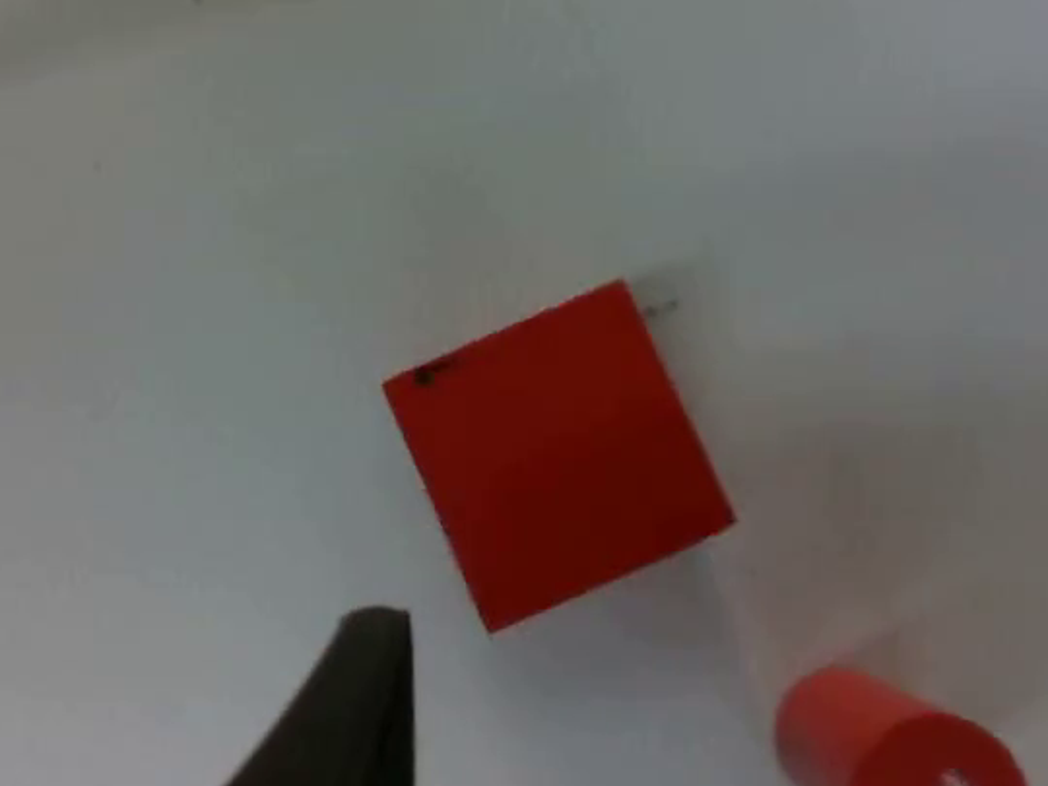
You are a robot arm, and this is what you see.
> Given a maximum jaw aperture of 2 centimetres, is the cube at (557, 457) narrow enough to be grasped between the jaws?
no
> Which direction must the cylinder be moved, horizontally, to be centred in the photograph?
left
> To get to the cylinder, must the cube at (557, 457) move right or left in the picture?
right
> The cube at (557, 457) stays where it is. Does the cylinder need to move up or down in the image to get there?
up
